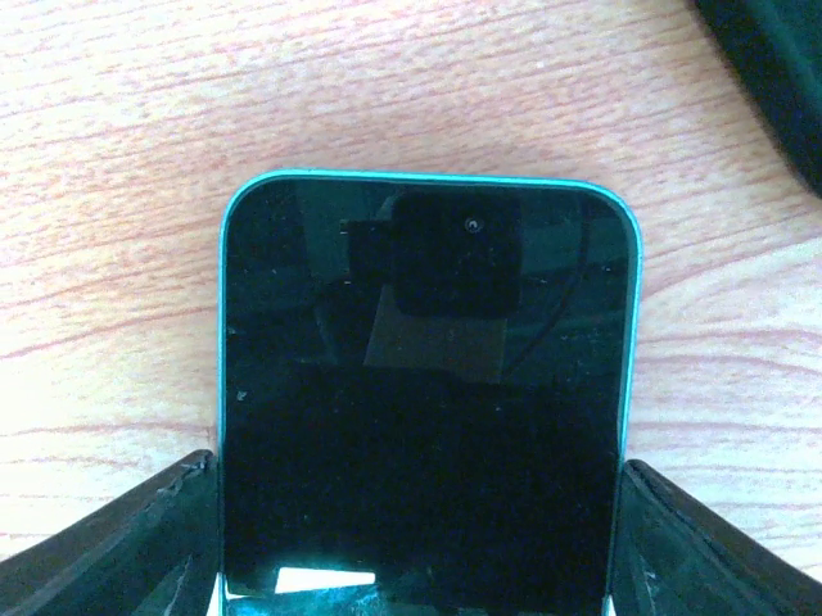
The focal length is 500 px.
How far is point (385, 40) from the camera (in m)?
0.09
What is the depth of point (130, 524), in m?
0.07
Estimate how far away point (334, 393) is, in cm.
8.7
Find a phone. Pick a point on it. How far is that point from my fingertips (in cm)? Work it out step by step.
Where the fingertips would meet: pixel (418, 476), depth: about 9.6 cm
Phone: pixel (427, 330), depth: about 8.6 cm
Forward = object depth - fingertip depth = 8.6 - 9.6 = -1.0 cm
Right of the fingertips: about 0.1 cm
Down from the fingertips: about -2.8 cm
Total distance = sqrt(forward^2 + right^2 + down^2) = sqrt((-1.0)^2 + 0.1^2 + (-2.8)^2) = 3.0 cm
